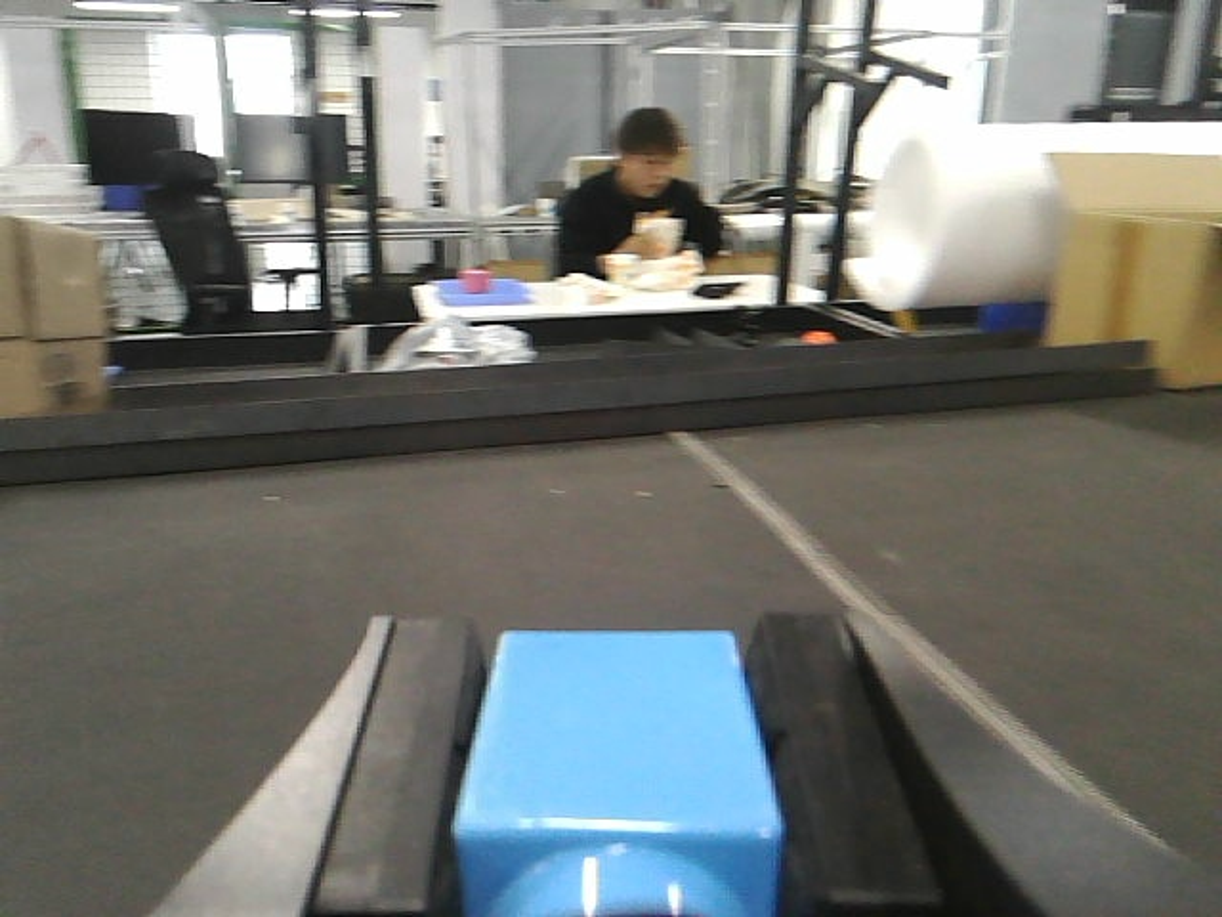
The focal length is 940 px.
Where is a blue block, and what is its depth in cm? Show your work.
Position in the image: (615, 755)
Opposite edges: (464, 773), (770, 773)
Apparent size = 770 - 464 = 306 px
Physical size ≈ 2.7 cm
Depth = focal length * physical size / apparent size = 940 * 2.7 / 306 = 8.3 cm
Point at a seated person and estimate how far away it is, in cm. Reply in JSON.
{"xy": [640, 190], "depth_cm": 251.3}
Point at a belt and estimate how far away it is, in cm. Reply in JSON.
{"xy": [382, 554], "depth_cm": 84.2}
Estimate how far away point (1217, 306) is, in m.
1.306
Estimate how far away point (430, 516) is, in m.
0.926
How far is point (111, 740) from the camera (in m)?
0.590
